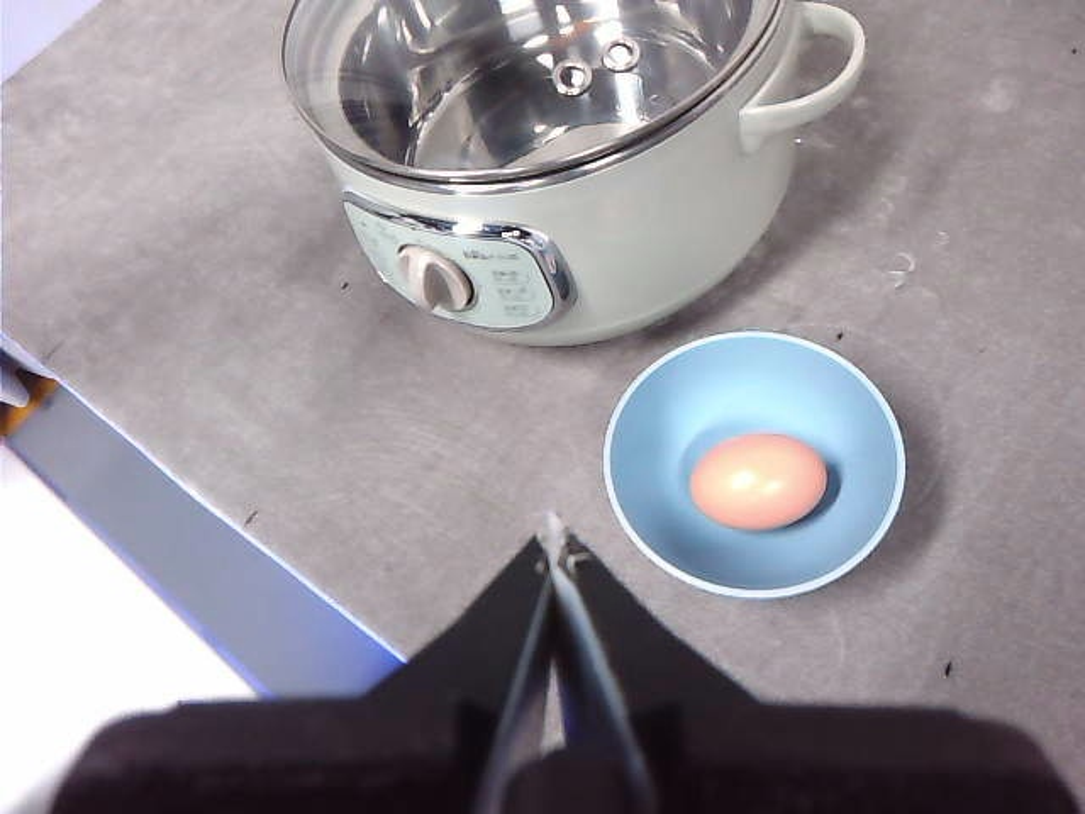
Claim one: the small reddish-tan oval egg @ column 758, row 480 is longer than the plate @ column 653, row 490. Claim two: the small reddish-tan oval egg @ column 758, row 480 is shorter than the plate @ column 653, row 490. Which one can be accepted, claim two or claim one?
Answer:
claim two
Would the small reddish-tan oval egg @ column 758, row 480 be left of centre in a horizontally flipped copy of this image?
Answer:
yes
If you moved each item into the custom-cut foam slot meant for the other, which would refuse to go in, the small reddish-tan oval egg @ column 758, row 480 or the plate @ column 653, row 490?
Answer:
the plate
